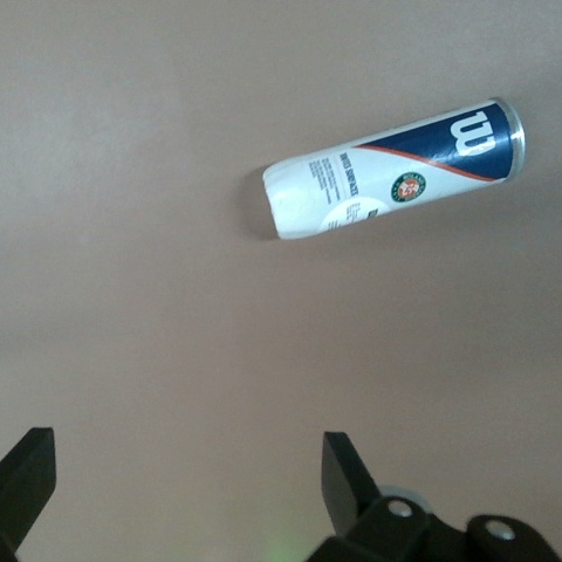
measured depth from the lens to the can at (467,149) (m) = 0.37
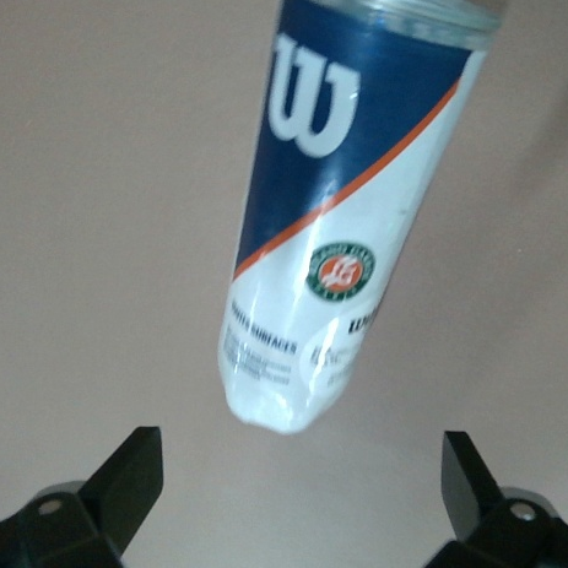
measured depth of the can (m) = 0.14
